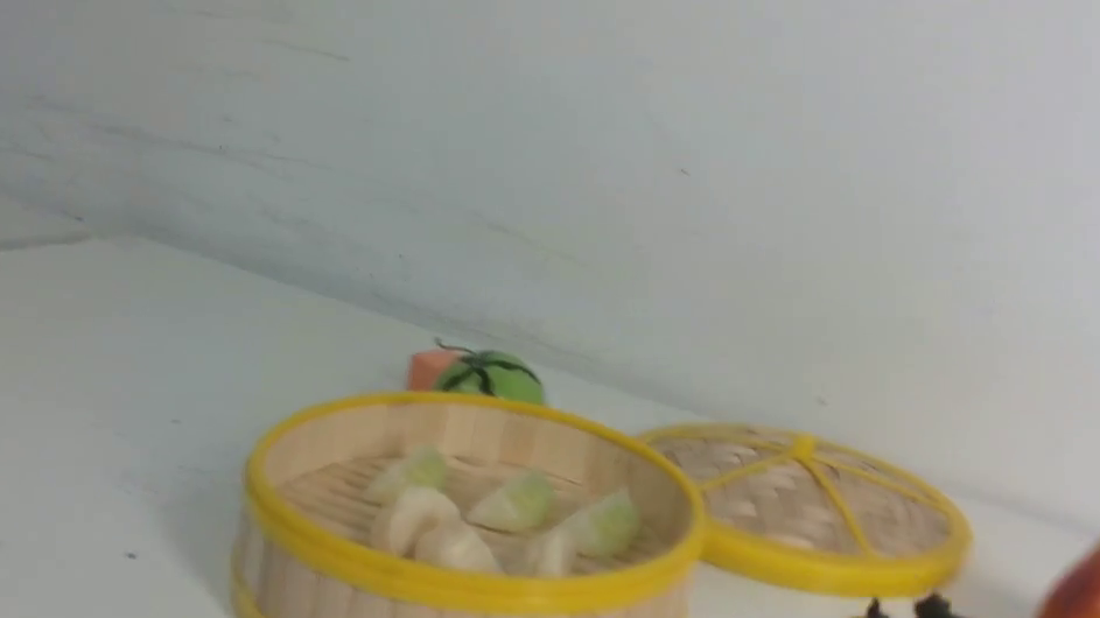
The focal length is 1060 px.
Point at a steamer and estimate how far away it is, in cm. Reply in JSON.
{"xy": [467, 588], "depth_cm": 38.5}
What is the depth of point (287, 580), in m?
0.414
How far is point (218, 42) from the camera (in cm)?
92.9
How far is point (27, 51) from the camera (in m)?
1.039
